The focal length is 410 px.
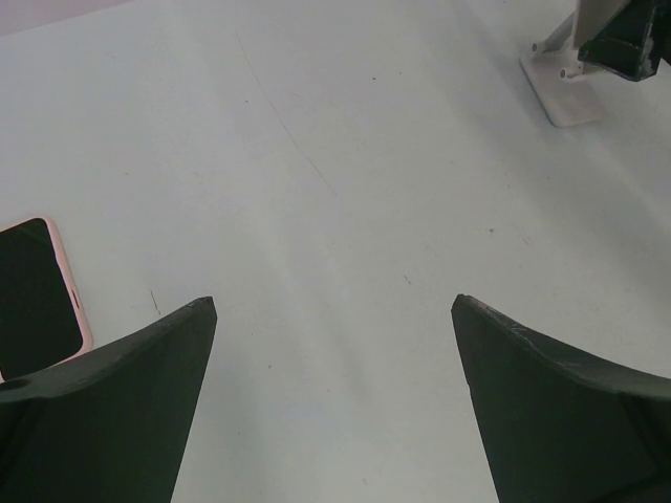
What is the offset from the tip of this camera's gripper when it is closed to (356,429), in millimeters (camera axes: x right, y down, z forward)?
(17, 131, 199)

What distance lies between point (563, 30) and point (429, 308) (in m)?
0.368

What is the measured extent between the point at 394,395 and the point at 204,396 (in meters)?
0.165

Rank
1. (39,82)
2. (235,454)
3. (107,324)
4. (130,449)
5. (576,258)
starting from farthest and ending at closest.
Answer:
(39,82) > (576,258) > (107,324) > (235,454) > (130,449)

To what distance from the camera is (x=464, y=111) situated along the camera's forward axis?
1.532 ft

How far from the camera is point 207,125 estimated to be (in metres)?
0.449

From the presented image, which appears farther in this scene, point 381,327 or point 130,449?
point 381,327

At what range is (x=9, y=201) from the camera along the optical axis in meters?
0.410

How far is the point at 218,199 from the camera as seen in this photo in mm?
418

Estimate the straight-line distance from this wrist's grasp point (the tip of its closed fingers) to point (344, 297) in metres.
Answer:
0.240

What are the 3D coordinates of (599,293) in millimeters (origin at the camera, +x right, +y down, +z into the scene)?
(255, 38, 398)

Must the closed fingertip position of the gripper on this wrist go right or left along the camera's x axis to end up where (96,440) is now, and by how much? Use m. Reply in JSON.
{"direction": "left", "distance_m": 0.045}

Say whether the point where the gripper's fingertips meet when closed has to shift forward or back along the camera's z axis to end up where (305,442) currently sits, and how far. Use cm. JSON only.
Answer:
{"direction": "forward", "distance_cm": 19.4}

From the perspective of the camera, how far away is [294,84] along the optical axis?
0.472m

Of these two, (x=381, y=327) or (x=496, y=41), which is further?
(x=496, y=41)

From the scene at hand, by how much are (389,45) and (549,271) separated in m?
0.324

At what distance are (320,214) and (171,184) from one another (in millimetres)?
158

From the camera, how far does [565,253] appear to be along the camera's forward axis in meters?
0.411

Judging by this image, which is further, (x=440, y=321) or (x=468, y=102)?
(x=468, y=102)

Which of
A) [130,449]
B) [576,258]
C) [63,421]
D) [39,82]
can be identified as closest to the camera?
[63,421]

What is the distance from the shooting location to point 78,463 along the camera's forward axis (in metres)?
0.073

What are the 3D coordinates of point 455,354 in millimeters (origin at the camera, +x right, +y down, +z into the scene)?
(106, 91, 373)

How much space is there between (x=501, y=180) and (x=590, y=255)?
11.6cm

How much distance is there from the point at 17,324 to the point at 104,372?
14.49 inches

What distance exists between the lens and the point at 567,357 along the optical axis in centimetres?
8.9

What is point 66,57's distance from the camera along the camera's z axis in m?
0.475

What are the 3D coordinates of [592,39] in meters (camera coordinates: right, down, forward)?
(0.225, -0.192, 0.360)
